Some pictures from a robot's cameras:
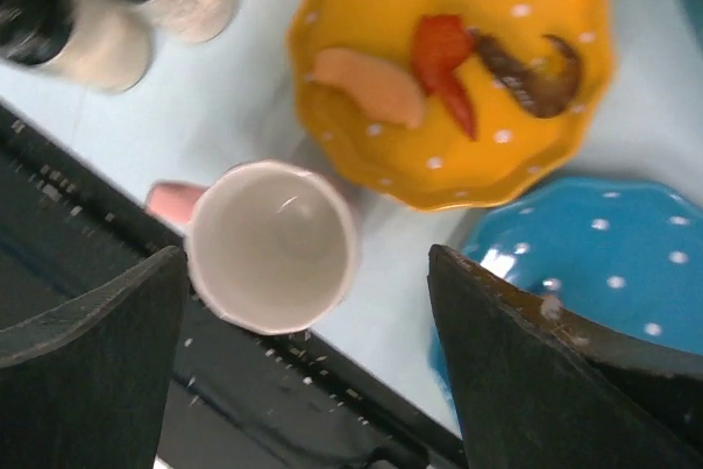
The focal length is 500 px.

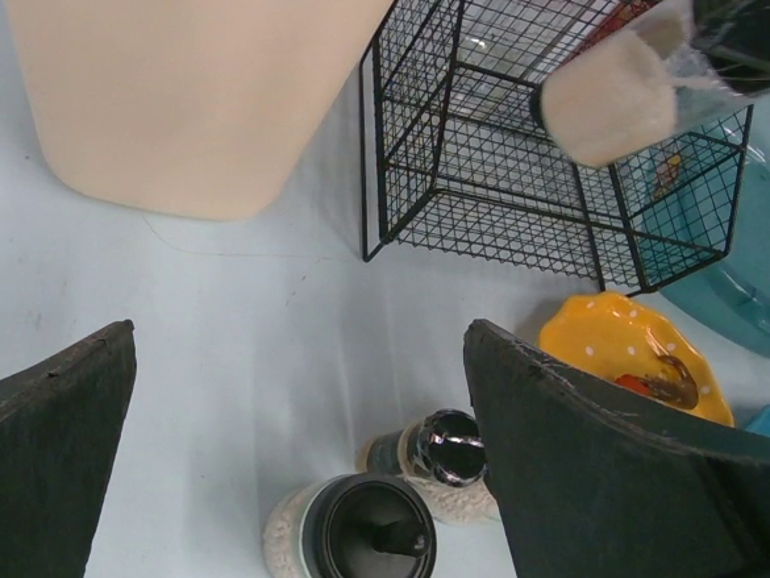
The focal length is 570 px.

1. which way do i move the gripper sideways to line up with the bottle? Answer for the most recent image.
left
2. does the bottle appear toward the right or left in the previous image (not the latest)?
left
